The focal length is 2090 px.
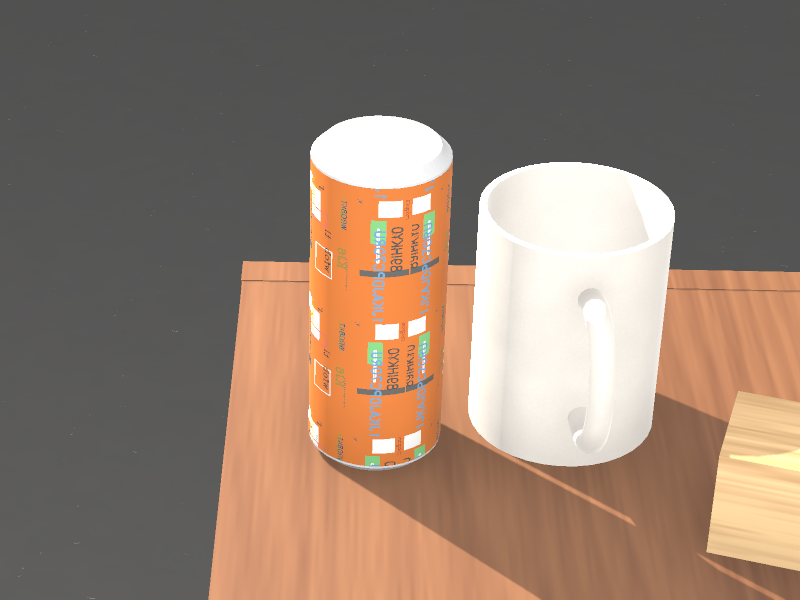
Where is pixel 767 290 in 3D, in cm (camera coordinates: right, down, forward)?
(16.7, -0.4, 95.3)

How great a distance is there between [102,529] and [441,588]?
2178 millimetres

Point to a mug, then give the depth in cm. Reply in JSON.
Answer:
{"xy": [568, 311], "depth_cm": 79.5}

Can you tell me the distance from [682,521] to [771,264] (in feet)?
9.215

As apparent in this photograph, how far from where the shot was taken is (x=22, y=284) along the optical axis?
3.436 m

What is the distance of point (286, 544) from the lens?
78.6 cm

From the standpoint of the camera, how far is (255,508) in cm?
80.4

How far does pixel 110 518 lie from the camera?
2913mm

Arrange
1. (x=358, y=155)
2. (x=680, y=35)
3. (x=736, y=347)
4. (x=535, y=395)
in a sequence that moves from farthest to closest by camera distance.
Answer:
(x=680, y=35)
(x=736, y=347)
(x=535, y=395)
(x=358, y=155)

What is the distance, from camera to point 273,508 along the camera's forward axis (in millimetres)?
804

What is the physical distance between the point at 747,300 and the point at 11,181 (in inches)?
115.09

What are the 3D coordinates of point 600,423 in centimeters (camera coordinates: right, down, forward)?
(7.5, 4.6, 77.9)

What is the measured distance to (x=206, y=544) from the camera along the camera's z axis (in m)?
2.870

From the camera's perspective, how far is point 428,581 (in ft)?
2.525

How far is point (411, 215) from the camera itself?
2.508ft

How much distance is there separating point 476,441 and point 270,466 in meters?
0.085

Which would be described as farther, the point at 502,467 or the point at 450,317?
the point at 450,317

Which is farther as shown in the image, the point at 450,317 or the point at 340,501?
the point at 450,317
